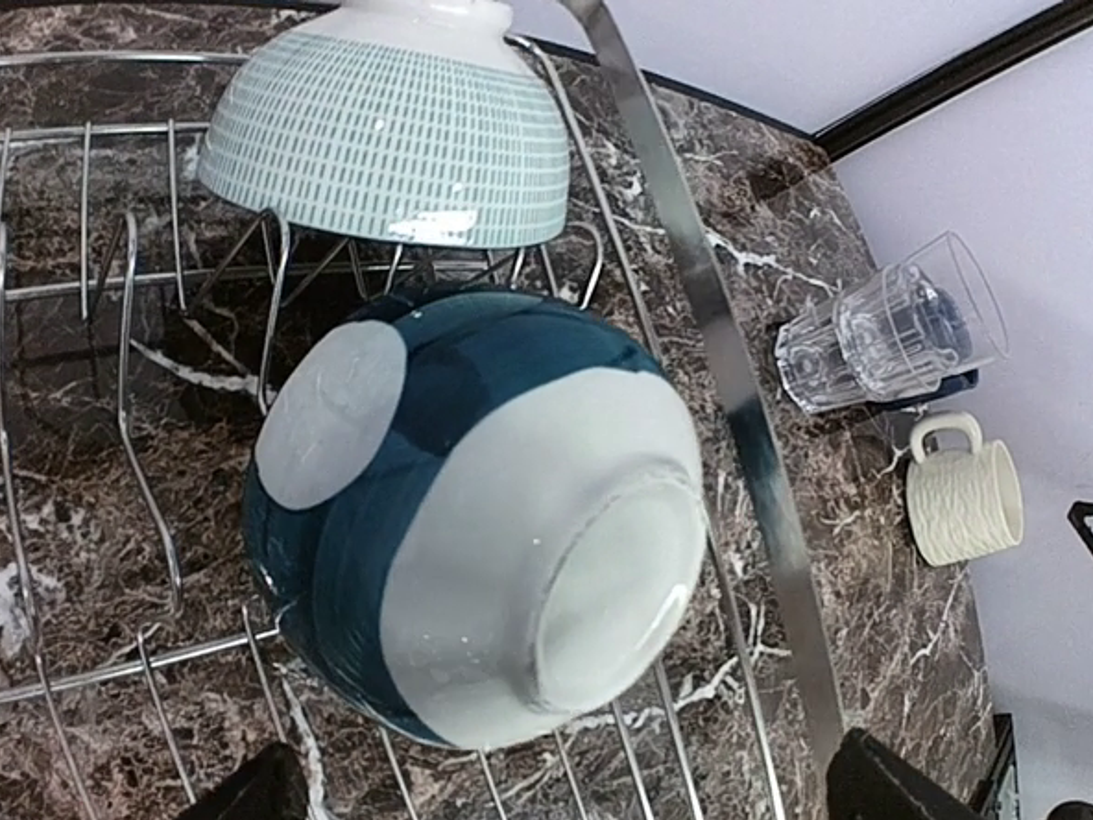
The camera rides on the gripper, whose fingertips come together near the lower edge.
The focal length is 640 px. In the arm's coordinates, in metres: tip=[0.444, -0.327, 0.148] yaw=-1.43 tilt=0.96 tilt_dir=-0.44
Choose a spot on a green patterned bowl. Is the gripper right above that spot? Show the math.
Green patterned bowl: at (392, 120)
Spot straight below the gripper: (457, 753)
Gap right in the picture: about -0.036 m
Gap up in the picture: about 0.129 m
Picture right, in the arm's axes = (cos(yaw), sin(yaw)) = (cos(-1.43), sin(-1.43)) = (0.140, -0.990)
Picture up, in the arm's axes = (-sin(yaw), cos(yaw)) = (0.990, 0.140)
Move = gap right * picture right + gap up * picture up = -0.036 * (0.140, -0.990) + 0.129 * (0.990, 0.140) = (0.123, 0.054) m
Target = tip + move = (0.444, -0.327) + (0.123, 0.054) = (0.567, -0.273) m
Distance to move = sqrt(0.123^2 + 0.054^2) = 0.134 m
Lined up (within 0.02 m)? 0.134 >= 0.02, so no
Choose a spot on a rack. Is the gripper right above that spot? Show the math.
Rack: at (708, 294)
Spot straight below the gripper: (457, 753)
Gap right in the picture: about 0.064 m
Gap up in the picture: about 0.120 m
Picture right, in the arm's axes = (cos(yaw), sin(yaw)) = (cos(-1.43), sin(-1.43)) = (0.140, -0.990)
Picture up, in the arm's axes = (-sin(yaw), cos(yaw)) = (0.990, 0.140)
Move = gap right * picture right + gap up * picture up = 0.064 * (0.140, -0.990) + 0.120 * (0.990, 0.140) = (0.128, -0.047) m
Target = tip + move = (0.444, -0.327) + (0.128, -0.047) = (0.572, -0.374) m
Distance to move = sqrt(0.128^2 + (-0.047)^2) = 0.136 m
Lined up (within 0.02 m)? 0.136 >= 0.02, so no
